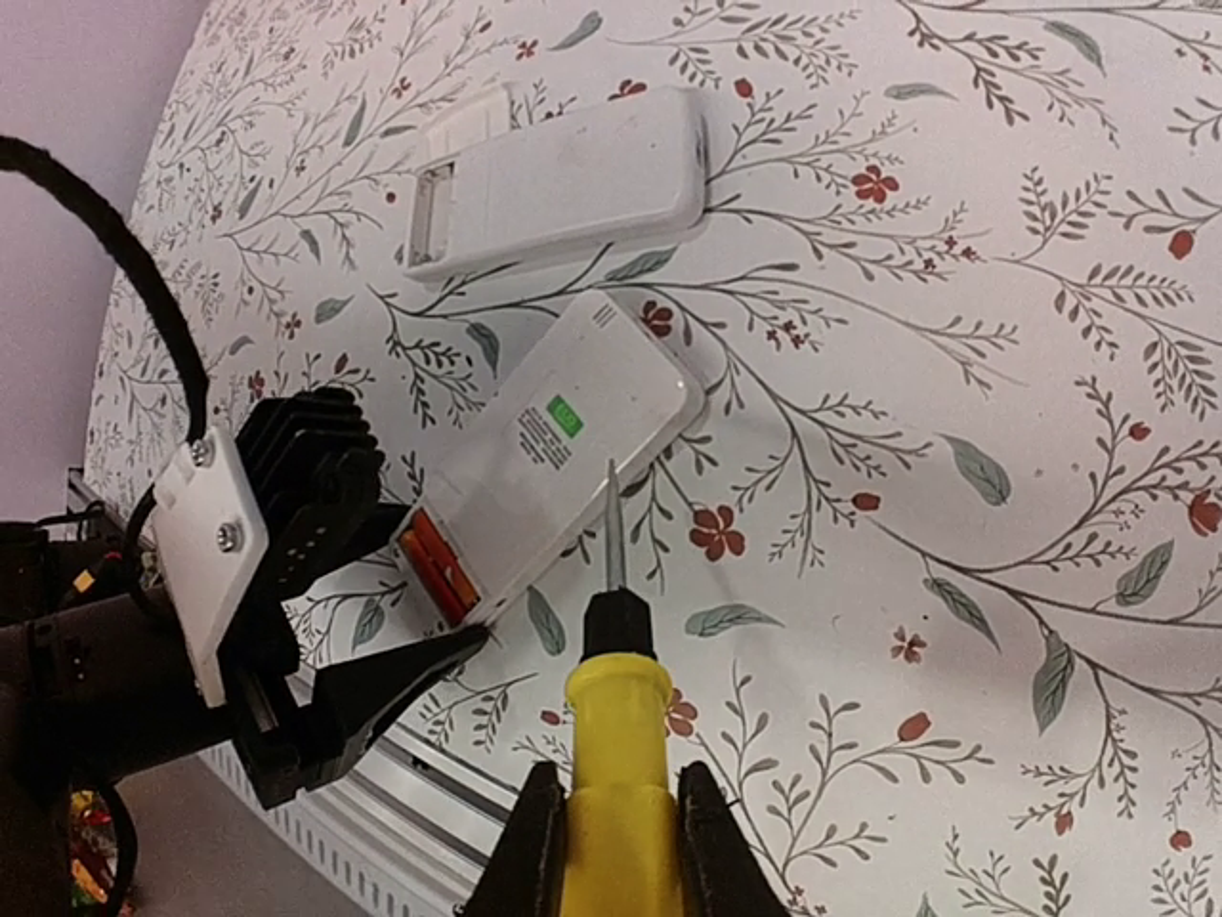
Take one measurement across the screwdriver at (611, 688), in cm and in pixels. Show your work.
Real size ≈ 1.8 cm
Edges: (566, 688), (671, 688)
Apparent size = 671 - 566 = 105 px
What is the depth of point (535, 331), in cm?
24.1
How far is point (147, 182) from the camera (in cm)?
48.0
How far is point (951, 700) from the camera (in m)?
0.165
